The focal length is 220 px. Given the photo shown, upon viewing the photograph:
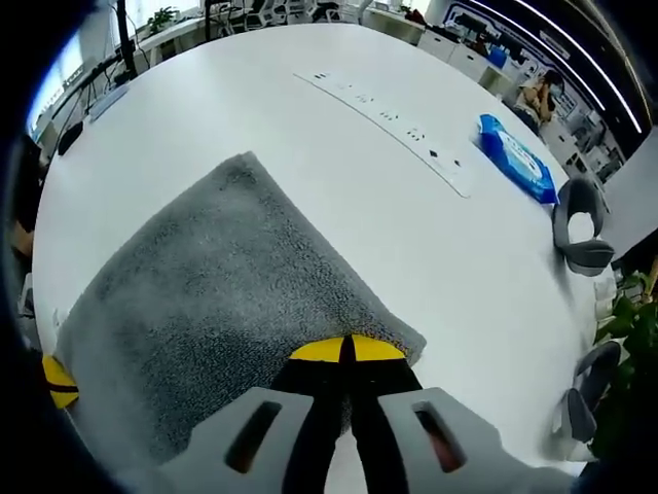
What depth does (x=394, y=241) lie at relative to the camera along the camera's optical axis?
160 millimetres

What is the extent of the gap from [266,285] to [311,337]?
0.122 ft

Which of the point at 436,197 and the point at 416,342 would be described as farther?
the point at 436,197

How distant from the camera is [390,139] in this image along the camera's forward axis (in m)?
0.21

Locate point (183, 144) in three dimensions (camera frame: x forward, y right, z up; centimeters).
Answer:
(16.5, -16.3, 9.9)

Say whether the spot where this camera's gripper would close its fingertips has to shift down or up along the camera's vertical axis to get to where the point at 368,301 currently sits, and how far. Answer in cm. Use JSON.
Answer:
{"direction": "up", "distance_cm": 2.0}

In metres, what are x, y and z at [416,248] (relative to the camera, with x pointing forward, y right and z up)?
(0.161, 0.059, -0.006)

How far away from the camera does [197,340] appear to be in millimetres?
95

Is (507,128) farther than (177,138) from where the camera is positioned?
Yes

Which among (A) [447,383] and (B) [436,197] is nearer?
(A) [447,383]

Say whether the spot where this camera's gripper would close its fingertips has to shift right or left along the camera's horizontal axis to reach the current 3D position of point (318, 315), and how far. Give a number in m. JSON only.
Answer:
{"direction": "left", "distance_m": 0.024}

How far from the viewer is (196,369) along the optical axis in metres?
0.09

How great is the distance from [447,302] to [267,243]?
13.5cm

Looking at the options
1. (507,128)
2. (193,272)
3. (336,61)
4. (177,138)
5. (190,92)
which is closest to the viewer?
(193,272)

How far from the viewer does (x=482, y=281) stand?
161mm

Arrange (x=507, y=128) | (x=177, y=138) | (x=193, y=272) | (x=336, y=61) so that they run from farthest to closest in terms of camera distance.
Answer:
(x=507, y=128)
(x=336, y=61)
(x=177, y=138)
(x=193, y=272)

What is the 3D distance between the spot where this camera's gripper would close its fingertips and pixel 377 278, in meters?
0.04

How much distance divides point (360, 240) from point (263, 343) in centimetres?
9.4

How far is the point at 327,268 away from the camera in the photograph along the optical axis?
0.12 meters

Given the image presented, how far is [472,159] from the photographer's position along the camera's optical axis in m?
0.23

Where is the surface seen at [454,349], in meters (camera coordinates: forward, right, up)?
(0.132, 0.086, -0.082)

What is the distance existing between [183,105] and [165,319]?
10.75 inches

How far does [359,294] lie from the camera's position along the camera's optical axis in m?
0.12

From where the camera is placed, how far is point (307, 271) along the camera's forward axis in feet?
0.40

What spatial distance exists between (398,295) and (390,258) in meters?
0.03

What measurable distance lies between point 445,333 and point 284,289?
0.12 meters

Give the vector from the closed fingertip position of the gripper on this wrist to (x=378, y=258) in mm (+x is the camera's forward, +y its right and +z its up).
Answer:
(24, 16, 42)
